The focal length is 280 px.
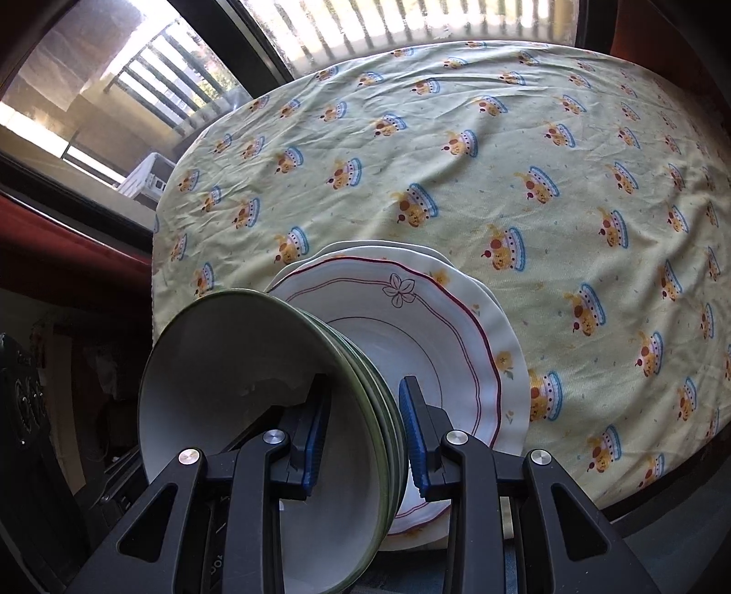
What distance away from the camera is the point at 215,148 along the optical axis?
1.080 ft

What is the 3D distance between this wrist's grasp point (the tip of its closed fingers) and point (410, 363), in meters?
0.052

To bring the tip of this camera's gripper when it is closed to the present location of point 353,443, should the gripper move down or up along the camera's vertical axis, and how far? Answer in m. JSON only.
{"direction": "down", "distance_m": 0.022}

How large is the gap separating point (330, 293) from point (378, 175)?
0.133 meters

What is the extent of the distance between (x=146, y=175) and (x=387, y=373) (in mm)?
1493

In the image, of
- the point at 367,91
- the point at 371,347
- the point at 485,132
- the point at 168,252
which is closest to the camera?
the point at 371,347

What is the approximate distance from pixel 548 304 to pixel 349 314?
145mm

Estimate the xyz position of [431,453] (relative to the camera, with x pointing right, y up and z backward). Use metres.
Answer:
(0.020, -0.042, -0.075)

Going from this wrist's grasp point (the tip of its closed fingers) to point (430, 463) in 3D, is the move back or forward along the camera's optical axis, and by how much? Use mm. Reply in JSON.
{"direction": "back", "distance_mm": 56}

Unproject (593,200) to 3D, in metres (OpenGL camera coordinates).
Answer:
(0.206, 0.101, -0.173)

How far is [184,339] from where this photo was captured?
0.114 m

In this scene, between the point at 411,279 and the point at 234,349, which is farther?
the point at 411,279

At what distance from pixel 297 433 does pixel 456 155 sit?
0.810 ft

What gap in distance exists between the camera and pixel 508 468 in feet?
0.229

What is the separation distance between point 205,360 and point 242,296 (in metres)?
0.052

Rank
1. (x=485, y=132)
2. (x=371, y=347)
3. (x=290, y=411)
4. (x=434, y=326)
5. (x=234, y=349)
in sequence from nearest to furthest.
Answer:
(x=290, y=411), (x=234, y=349), (x=434, y=326), (x=371, y=347), (x=485, y=132)

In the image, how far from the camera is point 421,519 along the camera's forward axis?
0.421ft

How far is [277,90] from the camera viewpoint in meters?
0.323

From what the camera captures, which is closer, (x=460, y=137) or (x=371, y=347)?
(x=371, y=347)

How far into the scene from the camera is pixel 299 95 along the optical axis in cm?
30.0

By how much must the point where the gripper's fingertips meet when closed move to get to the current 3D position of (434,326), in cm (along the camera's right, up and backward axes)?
(3.9, 2.9, -2.6)

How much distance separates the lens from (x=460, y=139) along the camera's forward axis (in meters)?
0.218

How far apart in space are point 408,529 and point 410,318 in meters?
0.129

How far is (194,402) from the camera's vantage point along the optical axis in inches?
4.93

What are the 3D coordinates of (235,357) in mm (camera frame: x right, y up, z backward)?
(-63, -21, -127)

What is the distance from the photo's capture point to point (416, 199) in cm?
21.6
